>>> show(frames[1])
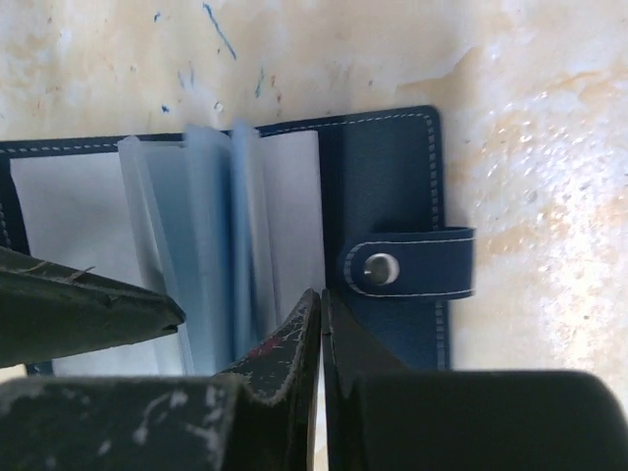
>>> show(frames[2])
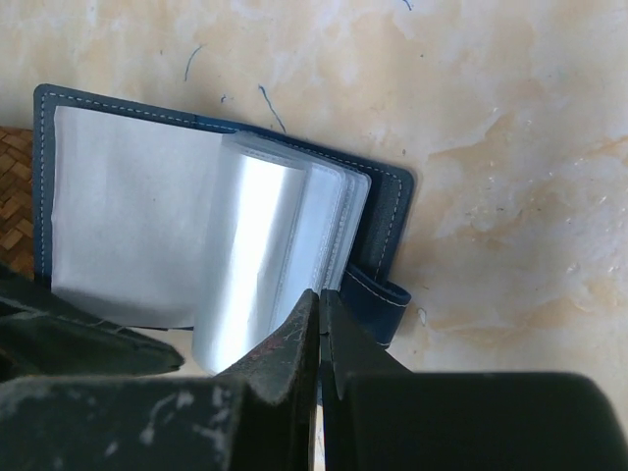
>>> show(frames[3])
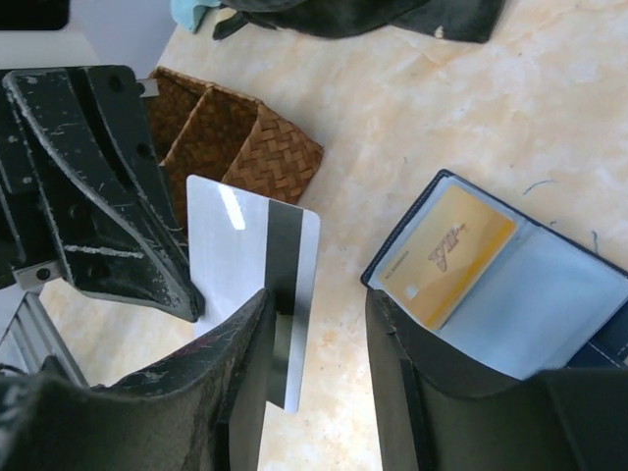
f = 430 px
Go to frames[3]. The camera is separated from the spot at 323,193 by 38 cm.
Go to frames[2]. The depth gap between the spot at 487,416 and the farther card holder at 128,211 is 15 cm.
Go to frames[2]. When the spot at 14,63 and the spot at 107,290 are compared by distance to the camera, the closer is the spot at 107,290.
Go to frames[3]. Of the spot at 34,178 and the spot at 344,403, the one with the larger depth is the spot at 344,403.
